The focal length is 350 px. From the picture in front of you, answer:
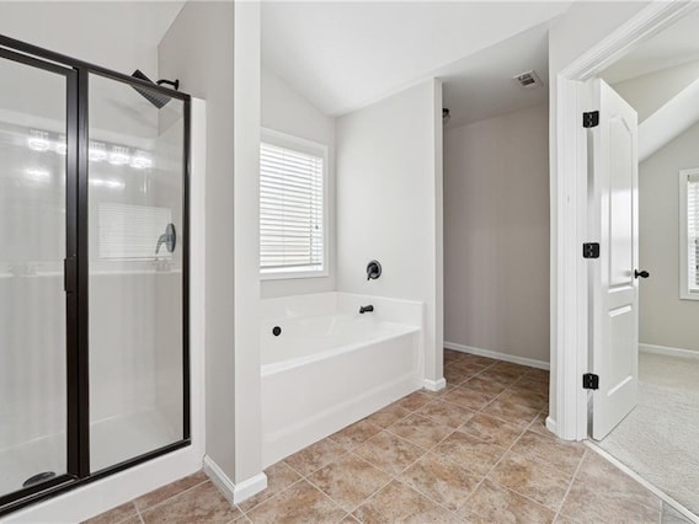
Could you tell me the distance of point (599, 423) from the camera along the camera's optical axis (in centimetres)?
205

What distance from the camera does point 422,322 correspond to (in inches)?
114

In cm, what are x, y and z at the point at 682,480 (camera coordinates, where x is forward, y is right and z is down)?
(170, 162, 106)

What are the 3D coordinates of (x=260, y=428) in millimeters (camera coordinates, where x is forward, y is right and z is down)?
(1724, -434, 813)

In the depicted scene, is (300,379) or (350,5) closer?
(300,379)

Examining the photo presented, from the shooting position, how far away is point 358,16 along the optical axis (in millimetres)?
2453

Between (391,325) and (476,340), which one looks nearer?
(391,325)

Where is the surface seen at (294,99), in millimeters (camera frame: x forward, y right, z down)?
(3317, -512, -1529)

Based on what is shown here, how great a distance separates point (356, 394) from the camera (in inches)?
92.9

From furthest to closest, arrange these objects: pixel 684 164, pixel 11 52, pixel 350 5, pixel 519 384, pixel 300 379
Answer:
pixel 684 164, pixel 519 384, pixel 350 5, pixel 300 379, pixel 11 52

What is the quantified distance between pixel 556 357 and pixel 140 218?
2.57 metres

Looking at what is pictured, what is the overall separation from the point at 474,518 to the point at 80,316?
1929mm

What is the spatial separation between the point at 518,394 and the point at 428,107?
2.39 m

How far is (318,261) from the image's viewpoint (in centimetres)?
357

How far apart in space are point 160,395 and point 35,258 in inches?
39.0

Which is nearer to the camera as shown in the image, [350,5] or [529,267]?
[350,5]

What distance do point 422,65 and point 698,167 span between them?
316cm

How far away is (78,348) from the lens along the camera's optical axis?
1.60 meters

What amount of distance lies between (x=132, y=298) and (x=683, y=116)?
15.9 feet

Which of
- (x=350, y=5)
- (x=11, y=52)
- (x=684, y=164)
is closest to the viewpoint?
(x=11, y=52)

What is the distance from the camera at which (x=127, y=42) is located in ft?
8.22

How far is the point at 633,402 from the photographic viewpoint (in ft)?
7.95

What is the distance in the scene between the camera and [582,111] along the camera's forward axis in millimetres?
2048
